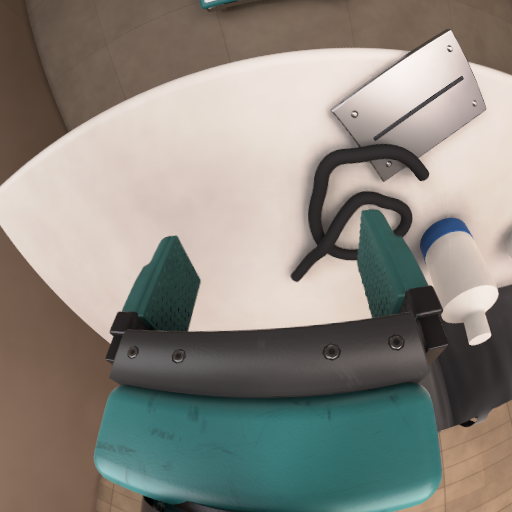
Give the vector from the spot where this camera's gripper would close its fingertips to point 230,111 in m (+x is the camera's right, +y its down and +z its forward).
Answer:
(-0.030, -0.120, 0.055)

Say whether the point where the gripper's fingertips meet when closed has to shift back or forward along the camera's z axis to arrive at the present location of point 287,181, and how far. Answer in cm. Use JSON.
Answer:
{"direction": "forward", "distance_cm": 10.0}

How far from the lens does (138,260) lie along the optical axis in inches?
12.67

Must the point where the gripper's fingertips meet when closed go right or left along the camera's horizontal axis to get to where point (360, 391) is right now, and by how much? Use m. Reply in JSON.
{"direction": "right", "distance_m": 0.018}

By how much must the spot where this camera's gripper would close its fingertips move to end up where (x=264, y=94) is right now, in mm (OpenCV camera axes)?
(-1, -130, 43)

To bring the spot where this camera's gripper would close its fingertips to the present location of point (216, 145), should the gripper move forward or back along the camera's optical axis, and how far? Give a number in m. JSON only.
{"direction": "forward", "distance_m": 0.077}

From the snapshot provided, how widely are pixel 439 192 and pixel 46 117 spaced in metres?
1.485

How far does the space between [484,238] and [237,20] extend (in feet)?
3.383

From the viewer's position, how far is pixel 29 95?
622 mm

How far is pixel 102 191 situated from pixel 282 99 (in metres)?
0.220

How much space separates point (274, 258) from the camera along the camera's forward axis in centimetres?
30.4

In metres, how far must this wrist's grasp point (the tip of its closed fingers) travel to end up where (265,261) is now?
0.178

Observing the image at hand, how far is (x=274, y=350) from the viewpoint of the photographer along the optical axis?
0.204ft

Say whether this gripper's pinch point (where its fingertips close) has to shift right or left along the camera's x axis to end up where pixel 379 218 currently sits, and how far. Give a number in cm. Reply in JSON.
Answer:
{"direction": "right", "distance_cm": 4.8}

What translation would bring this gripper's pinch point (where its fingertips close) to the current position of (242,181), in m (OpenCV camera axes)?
(-0.021, -0.070, 0.103)

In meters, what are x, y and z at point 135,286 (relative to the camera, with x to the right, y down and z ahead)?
(-0.055, 0.014, 0.103)

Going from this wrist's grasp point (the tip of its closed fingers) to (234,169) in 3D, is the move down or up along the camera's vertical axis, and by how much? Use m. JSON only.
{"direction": "up", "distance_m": 0.079}

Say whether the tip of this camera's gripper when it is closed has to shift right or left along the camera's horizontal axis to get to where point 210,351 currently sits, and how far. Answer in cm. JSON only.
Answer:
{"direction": "left", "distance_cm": 2.1}

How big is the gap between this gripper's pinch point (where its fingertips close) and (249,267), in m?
0.188

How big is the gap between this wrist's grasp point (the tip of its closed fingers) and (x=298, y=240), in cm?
15.7
